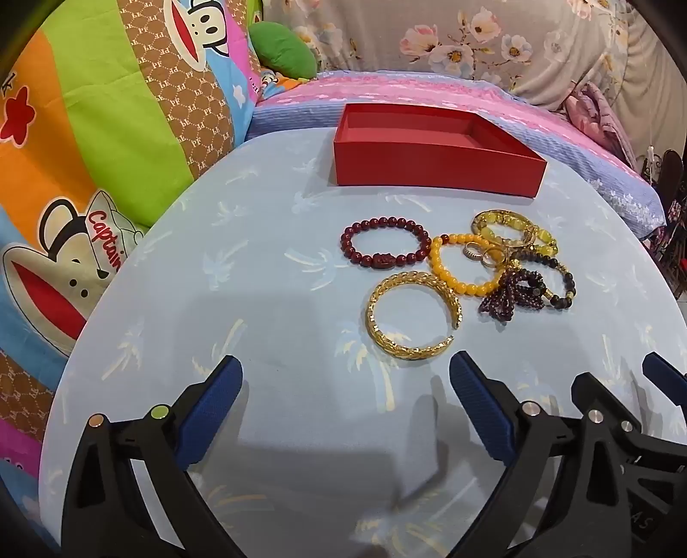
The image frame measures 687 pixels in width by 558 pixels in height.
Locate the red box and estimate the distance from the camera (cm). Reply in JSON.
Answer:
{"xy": [433, 165], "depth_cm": 23.6}

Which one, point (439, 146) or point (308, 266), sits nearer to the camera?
point (308, 266)

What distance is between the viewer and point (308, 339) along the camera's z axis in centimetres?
14.6

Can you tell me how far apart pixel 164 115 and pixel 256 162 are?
0.161 meters

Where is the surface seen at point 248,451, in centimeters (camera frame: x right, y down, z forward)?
(-4.6, 8.4, 10.2)

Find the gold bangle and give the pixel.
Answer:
(412, 318)

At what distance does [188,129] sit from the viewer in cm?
29.2

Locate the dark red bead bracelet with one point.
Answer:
(386,249)

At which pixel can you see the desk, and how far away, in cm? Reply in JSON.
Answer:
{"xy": [265, 300], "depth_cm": 16.6}

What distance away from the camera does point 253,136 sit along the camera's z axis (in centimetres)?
51.2

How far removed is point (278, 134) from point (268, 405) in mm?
465

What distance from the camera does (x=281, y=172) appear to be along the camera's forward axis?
11.70 inches

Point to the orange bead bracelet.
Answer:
[466, 261]

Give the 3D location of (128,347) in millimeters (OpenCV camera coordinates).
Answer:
(-155, 50, 139)

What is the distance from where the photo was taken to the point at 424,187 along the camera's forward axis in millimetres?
255

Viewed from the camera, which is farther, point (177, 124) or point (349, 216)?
point (177, 124)

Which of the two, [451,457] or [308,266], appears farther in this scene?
[308,266]

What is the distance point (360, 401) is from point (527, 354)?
10.4cm

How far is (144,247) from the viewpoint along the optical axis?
8.48 inches

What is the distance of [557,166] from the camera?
337mm

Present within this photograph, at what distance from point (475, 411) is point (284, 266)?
151 millimetres

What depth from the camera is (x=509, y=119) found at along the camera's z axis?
452 millimetres
